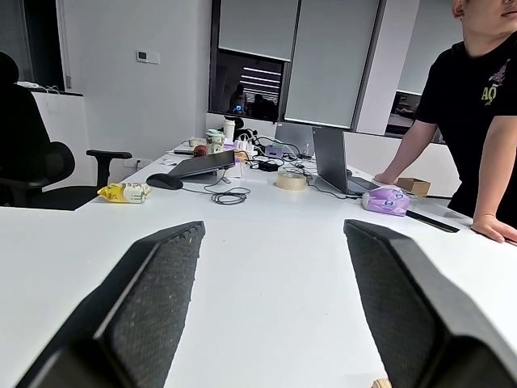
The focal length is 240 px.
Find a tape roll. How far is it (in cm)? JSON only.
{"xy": [287, 181], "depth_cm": 88.6}
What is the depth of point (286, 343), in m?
0.27
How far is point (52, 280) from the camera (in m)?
0.32
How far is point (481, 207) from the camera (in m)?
0.75
